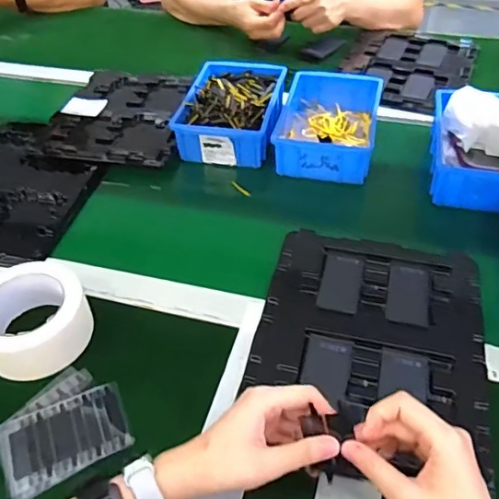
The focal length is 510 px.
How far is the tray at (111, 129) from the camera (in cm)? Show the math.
Opposite edges: (42, 137), (174, 149)
Real size ≈ 21.5 cm
Apparent size = √((174 - 42)² + (149 - 137)²) = 133 px
Depth = focal length × real size / apparent size = 510 × 21.5 / 133 = 82.4 cm
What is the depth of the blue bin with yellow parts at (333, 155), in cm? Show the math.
Opposite edges: (334, 72), (318, 181)
Real size ≈ 16.4 cm
Apparent size = √((334 - 318)² + (181 - 72)²) = 110 px
Depth = focal length × real size / apparent size = 510 × 16.4 / 110 = 76.0 cm
